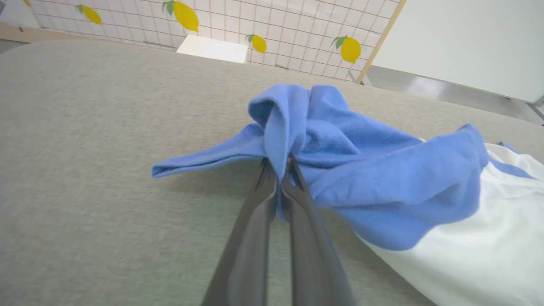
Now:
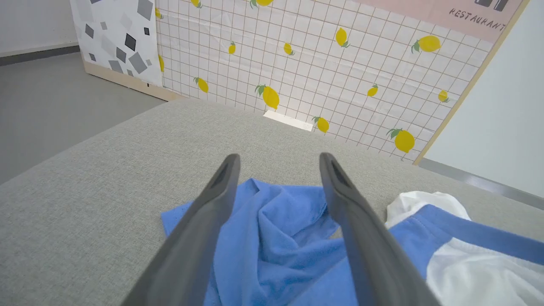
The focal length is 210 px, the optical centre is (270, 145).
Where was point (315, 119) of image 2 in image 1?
[249, 38]
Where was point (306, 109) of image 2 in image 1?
[234, 25]
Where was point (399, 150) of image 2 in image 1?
[345, 62]
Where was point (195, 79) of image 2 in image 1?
[78, 7]
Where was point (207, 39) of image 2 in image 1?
out of view
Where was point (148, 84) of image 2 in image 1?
[20, 28]
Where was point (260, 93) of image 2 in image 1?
[170, 13]
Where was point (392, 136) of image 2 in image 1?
[338, 46]
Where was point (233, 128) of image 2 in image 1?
[85, 81]
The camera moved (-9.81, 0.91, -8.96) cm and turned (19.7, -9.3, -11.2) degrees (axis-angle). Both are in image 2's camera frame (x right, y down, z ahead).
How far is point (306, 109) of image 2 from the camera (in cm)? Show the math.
In image 1: (234, 25)
Lens distortion: small
With the camera's turn undone = (234, 25) rotated by (-19.7, 9.3, 11.2) degrees = (285, 107)
Shift in x = 285 - 306 = -21 px
Pixels from centre = 285 - 270 = 15 px
Depth = (focal length × move right - pixels from centre × move ahead) / shift = (210 × (-9.81) - 15 × (-8.96)) / (-21) = (-2060.1 - (-134.4)) / (-21) = -1925.7 / (-21) = 91.7 cm
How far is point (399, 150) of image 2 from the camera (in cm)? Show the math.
In image 1: (345, 62)
Lens distortion: small
With the camera's turn undone = (345, 62) rotated by (-19.7, 9.3, 11.2) degrees = (388, 154)
Shift in x = 388 - 399 = -11 px
Pixels from centre = 388 - 270 = 118 px
Depth = (focal length × move right - pixels from centre × move ahead) / shift = (210 × (-9.81) - 118 × (-8.96)) / (-11) = (-2060.1 - (-1057.28)) / (-11) = -1002.82 / (-11) = 91.2 cm
